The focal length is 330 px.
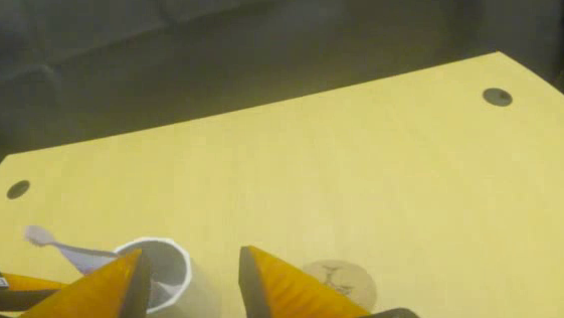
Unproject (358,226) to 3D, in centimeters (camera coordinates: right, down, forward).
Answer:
(8.5, 8.3, 33.5)

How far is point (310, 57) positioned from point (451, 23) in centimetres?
31.2

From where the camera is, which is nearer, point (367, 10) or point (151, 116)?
point (367, 10)

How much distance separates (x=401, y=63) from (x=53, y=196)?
675 mm

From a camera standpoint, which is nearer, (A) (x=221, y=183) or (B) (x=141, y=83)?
(A) (x=221, y=183)

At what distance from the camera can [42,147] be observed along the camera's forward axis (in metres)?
0.634

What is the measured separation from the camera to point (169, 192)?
0.415 metres

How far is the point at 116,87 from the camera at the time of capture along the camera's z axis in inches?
22.12

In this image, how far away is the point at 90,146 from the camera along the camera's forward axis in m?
0.530

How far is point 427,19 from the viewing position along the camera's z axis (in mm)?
518

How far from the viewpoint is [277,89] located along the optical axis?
595mm

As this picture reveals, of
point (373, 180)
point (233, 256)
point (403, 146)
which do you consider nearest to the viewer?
point (233, 256)

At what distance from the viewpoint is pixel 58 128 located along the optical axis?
0.607 metres

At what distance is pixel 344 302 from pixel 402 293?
0.192m

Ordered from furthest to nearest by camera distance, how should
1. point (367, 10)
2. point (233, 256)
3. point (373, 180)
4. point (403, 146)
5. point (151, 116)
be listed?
point (151, 116)
point (367, 10)
point (403, 146)
point (373, 180)
point (233, 256)

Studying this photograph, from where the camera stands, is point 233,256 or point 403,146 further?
point 403,146

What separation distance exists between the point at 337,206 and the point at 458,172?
0.163 m

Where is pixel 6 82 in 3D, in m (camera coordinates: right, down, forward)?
(-0.602, -0.178, 0.501)

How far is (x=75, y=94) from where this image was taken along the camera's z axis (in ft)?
1.827

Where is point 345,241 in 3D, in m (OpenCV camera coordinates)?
(0.069, 0.096, 0.324)

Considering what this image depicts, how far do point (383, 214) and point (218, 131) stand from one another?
12.05 inches

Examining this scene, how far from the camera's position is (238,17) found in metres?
0.496

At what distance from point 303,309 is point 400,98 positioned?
471 millimetres
